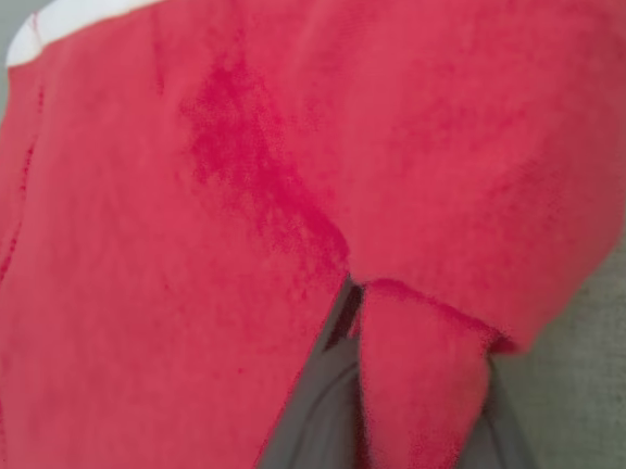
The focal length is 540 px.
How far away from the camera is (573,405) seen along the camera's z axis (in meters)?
0.105

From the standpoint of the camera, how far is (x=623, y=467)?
3.77 inches

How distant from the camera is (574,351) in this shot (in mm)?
108

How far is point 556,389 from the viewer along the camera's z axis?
107mm

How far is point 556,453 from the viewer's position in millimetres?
104
